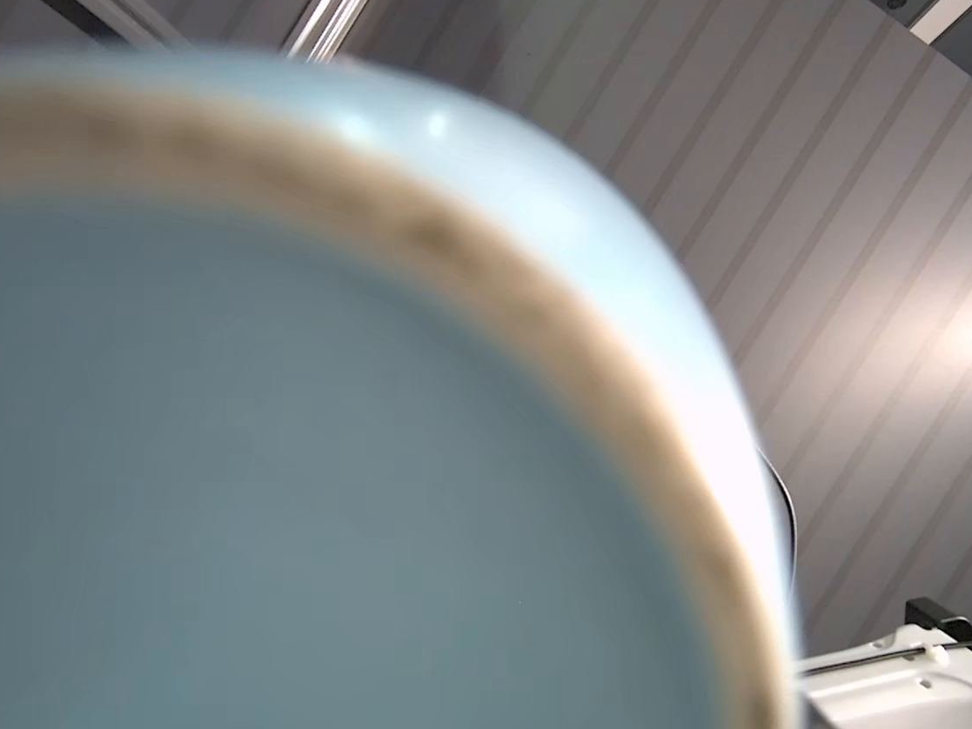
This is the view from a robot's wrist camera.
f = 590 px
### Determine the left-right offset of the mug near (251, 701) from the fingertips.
Left 0.03 meters

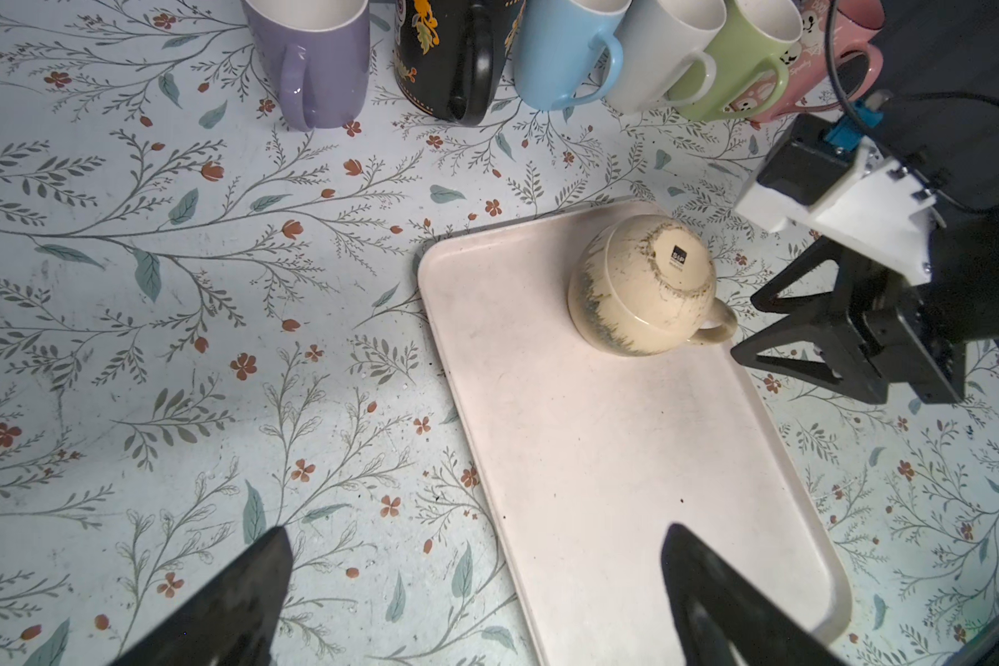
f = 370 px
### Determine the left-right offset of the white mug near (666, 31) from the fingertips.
Right 0.17 meters

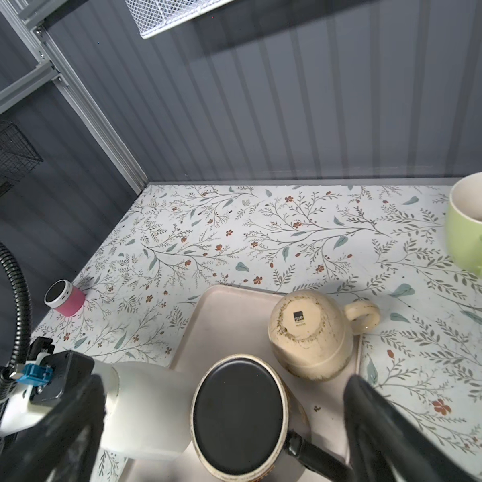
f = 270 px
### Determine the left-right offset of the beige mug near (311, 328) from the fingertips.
Right 0.09 meters

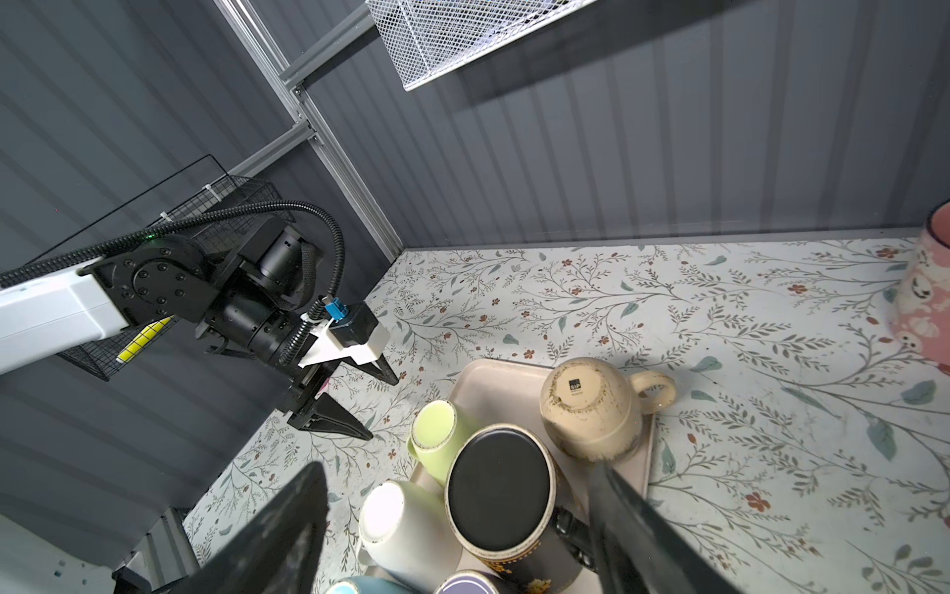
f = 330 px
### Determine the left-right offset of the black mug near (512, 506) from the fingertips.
Right 0.04 meters

